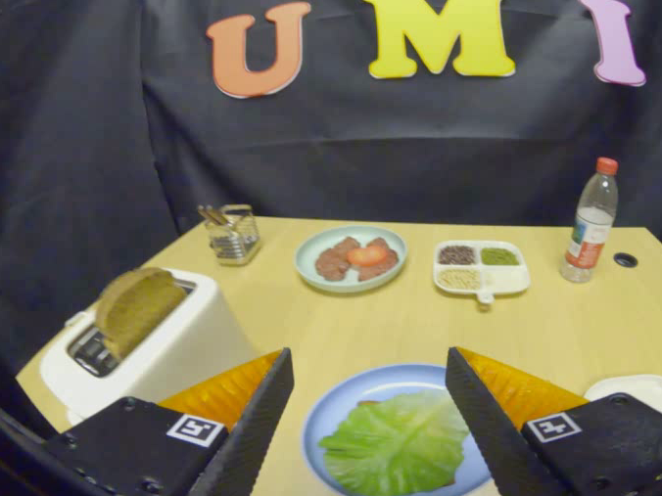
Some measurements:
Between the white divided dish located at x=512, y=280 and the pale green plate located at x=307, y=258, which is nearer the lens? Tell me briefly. The white divided dish, I think.
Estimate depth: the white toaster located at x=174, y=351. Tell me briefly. Roughly 21.8 cm.
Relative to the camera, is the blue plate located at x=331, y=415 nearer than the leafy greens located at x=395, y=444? no
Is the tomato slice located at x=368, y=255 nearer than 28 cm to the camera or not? no
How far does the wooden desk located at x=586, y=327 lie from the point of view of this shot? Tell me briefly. 32.3 cm or so.
